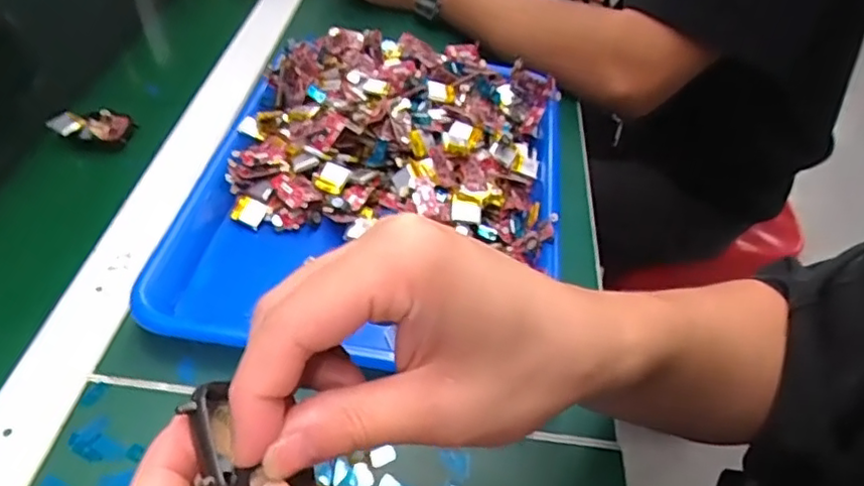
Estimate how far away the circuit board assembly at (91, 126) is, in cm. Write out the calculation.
Opposite edges: (48, 120), (133, 130)
Real span ≈ 6.9 cm
Span in pixels = √((133 - 48)² + (130 - 120)²) = 86 px
Focal length ≈ 630 px
Distance = focal length · real span / span in pixels = 630 · 6.9 / 86 = 50.5 cm
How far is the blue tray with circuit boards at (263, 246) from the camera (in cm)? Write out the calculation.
Opposite edges: (131, 292), (557, 196)
Real span ≈ 32.2 cm
Span in pixels = √((557 - 131)² + (292 - 196)²) = 437 px
Distance = focal length · real span / span in pixels = 630 · 32.2 / 437 = 46.4 cm
